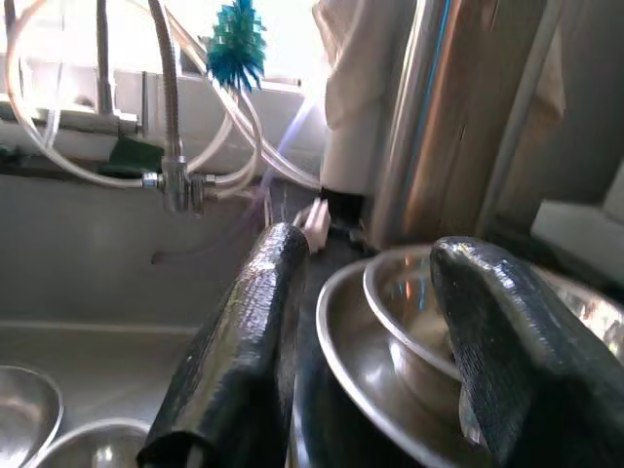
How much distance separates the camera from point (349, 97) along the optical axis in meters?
0.41

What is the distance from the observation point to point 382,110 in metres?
0.40

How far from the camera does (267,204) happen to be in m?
0.47

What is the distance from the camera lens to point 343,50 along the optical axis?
39.5cm

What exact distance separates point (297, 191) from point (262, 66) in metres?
0.17

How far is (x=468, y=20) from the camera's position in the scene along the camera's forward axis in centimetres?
29.6

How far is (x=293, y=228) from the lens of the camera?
92 mm

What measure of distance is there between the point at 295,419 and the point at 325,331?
4.3 cm

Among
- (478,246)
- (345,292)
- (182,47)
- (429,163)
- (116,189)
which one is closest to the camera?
(478,246)

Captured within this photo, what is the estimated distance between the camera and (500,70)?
30.8cm

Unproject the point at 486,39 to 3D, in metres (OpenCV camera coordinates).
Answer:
(0.133, -0.145, 0.300)

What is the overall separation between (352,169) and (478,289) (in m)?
0.38

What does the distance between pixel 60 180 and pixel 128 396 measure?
0.903 ft

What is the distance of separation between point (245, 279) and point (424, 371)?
0.440 ft

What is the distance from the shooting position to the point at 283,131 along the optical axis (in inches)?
20.84

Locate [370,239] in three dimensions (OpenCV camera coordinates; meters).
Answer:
(0.054, 0.012, 0.372)

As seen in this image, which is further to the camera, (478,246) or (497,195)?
(497,195)

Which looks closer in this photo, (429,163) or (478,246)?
(478,246)

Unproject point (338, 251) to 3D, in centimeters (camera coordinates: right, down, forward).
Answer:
(2.4, 2.3, 37.3)

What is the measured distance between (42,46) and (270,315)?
0.55m

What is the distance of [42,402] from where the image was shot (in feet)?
1.38

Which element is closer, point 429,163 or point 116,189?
point 429,163

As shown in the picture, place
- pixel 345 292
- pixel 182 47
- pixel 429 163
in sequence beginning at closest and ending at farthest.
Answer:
pixel 345 292 → pixel 429 163 → pixel 182 47
